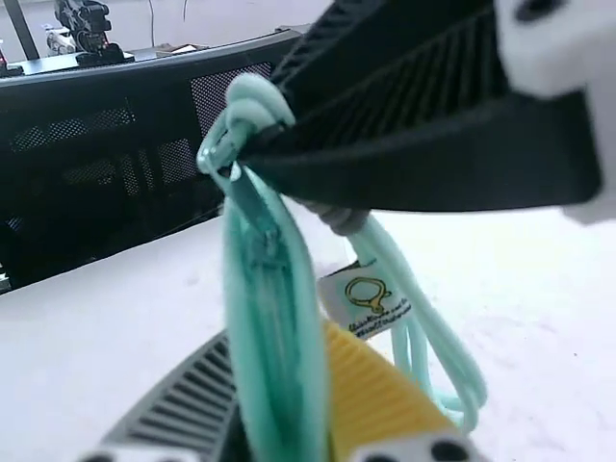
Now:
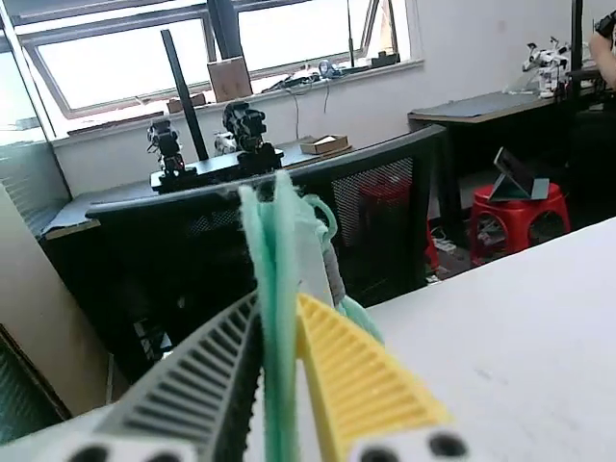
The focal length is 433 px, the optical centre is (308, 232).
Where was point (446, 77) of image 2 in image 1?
out of view
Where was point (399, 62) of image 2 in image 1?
out of view
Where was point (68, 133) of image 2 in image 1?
out of view
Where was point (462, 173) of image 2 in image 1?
hidden
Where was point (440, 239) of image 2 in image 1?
hidden
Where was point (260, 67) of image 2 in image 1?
out of view
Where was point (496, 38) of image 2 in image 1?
out of view
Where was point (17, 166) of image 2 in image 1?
out of view
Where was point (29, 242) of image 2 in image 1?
out of view
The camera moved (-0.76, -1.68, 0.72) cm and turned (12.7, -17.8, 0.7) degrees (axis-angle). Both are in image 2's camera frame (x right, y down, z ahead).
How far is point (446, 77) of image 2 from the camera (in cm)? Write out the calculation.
Same point in image 1: out of view, so can't triangulate
Estimated depth: about 236.5 cm
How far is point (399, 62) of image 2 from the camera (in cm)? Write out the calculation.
Same point in image 1: out of view, so can't triangulate
Estimated depth: about 232.1 cm
